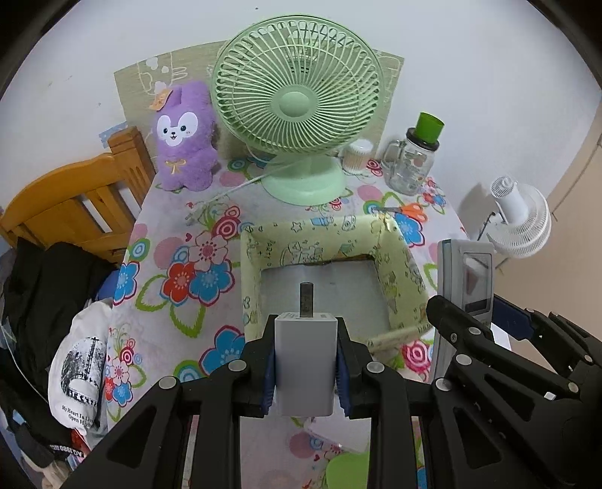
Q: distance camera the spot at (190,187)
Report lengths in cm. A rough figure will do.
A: 41cm.
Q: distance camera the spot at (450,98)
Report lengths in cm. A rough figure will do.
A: 37cm.
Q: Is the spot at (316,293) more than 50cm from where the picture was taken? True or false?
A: False.
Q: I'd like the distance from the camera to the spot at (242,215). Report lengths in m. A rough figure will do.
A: 0.39m.
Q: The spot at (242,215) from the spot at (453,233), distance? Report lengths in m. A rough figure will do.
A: 0.43m.
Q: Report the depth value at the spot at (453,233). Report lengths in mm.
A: 419mm.
